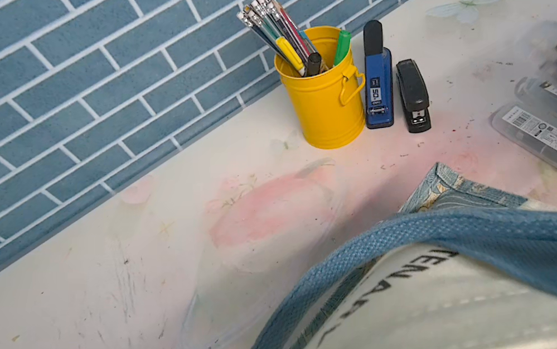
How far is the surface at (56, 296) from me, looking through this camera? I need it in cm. 53.4 cm
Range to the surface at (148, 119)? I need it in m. 0.594 m
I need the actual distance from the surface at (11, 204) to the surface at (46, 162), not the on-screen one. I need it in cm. 7.8 cm
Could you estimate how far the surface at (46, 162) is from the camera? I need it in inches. 22.4 in
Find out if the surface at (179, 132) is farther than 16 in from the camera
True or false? true
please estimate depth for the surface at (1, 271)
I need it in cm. 62.2 cm
